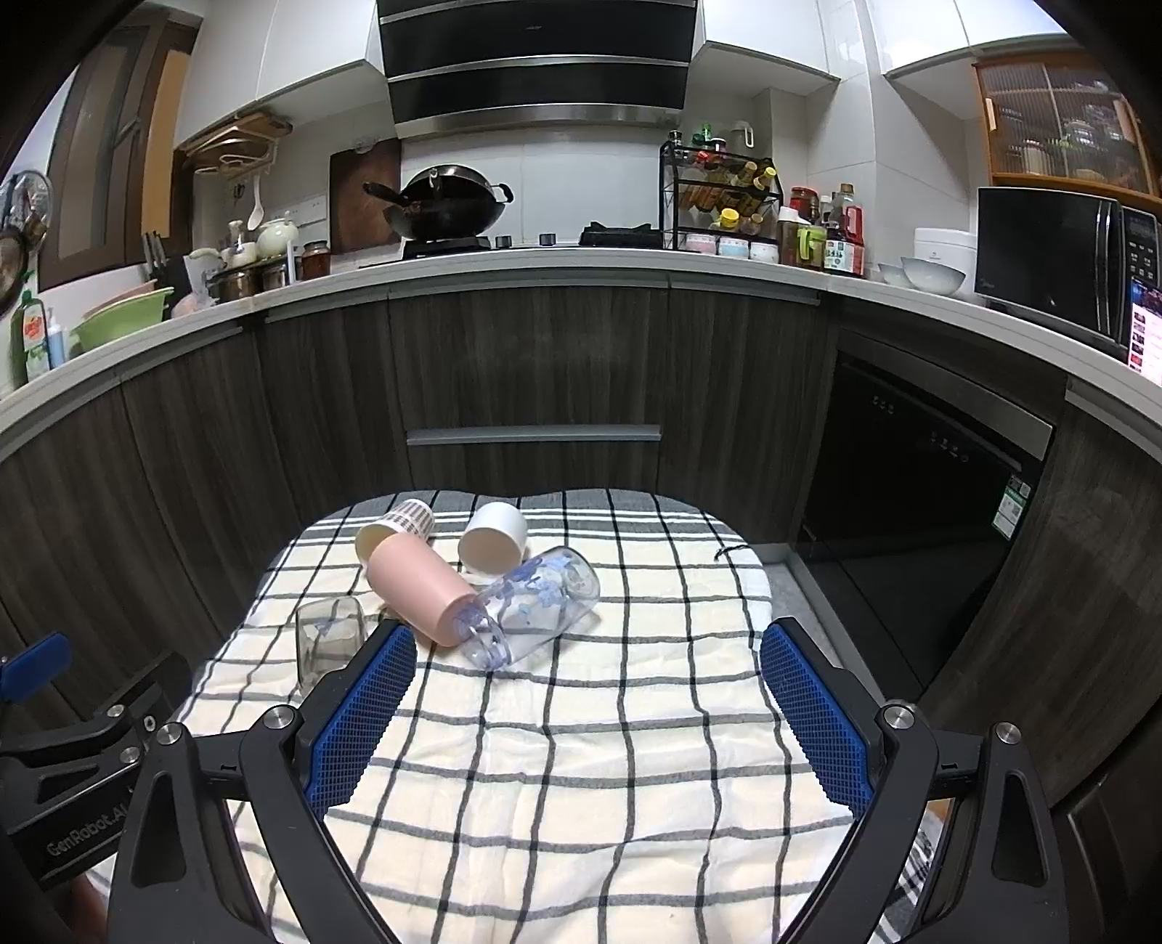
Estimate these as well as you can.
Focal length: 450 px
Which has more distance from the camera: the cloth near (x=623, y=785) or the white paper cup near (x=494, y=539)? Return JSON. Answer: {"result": "white paper cup"}
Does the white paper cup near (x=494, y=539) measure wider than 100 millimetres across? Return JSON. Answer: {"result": false}
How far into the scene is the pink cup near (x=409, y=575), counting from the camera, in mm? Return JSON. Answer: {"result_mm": 377}
